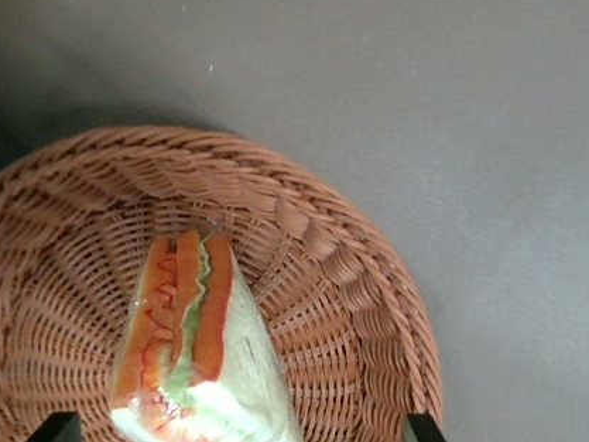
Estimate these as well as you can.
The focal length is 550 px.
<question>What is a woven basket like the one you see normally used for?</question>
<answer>Holding or carrying things</answer>
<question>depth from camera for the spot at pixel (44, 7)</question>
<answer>Roughly 12.2 inches.</answer>
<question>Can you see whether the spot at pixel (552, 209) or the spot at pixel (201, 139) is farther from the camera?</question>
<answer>The spot at pixel (552, 209).</answer>
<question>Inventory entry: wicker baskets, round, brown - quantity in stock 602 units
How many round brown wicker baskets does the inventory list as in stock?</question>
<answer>The inventory lists 602 units in stock.</answer>
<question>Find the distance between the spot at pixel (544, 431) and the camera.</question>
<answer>Roughly 13.1 inches.</answer>
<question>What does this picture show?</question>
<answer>It shows a clear-wrapped item that looks like a hot dog or sandwich lying in a round woven basket on a grey surface.</answer>
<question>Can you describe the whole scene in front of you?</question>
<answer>A round brown wicker basket sits on a plain grey surface, partly cut off by the edges of the view. Inside it is a filled bread roll in clear wrapping, with a wavy green strip and red squiggles on it. The dark tips of your gripper show at the bottom edge.</answer>
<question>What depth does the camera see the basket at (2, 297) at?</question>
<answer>Roughly 12.4 inches.</answer>
